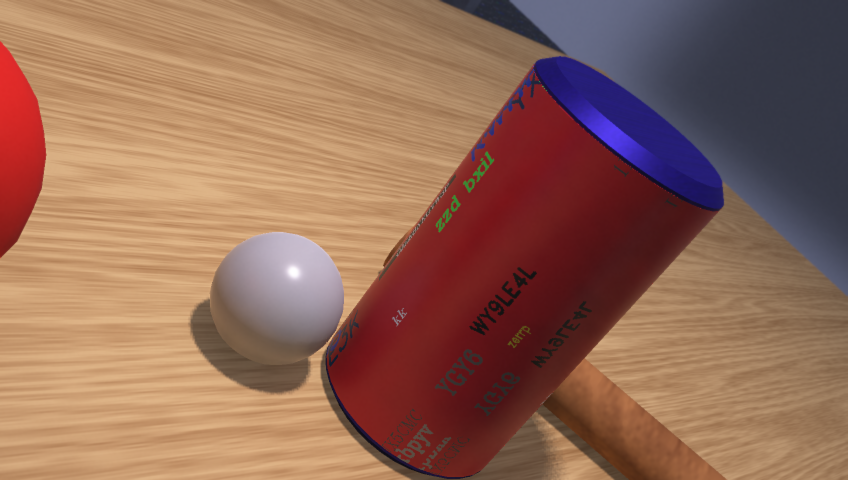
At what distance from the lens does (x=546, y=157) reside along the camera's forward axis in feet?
0.75

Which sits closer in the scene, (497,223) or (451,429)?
(497,223)

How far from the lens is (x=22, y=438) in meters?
0.20

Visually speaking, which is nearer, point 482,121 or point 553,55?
point 482,121

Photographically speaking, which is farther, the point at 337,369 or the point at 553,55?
the point at 553,55

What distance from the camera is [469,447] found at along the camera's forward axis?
0.27 meters

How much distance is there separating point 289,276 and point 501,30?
689 mm

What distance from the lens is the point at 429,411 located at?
0.849ft

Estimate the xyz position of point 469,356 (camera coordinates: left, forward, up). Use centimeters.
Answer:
(-1.3, 25.0, -3.3)

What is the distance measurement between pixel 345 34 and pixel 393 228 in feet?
0.74

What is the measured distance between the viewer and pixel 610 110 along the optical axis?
0.23 metres

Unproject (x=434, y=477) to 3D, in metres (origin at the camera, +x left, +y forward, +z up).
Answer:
(-0.003, 0.278, -0.074)

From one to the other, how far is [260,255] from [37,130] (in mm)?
74

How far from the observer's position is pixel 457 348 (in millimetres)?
250

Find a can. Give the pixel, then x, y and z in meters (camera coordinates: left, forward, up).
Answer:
(518, 269), at (-0.025, 0.238, -0.008)

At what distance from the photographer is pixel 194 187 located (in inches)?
12.93

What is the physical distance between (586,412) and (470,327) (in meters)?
0.11

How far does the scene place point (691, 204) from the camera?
0.23m
